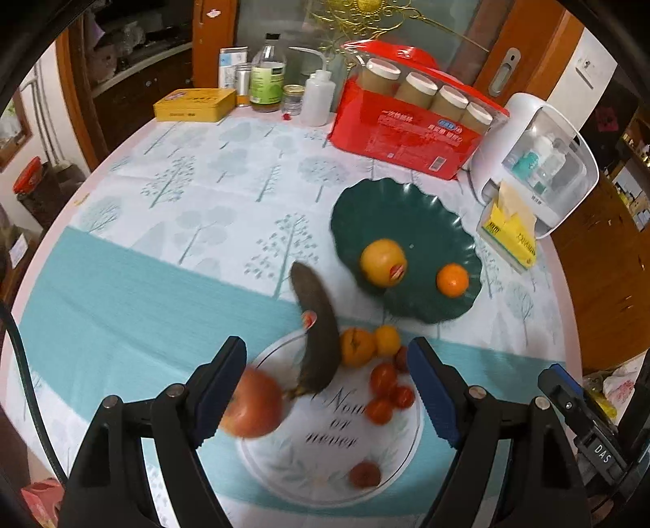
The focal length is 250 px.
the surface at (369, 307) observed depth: 29.5 cm
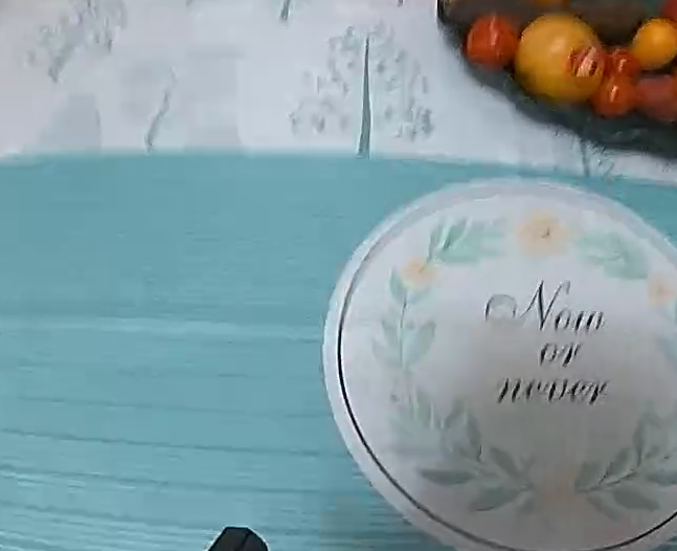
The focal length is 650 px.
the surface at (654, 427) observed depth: 26.2 cm
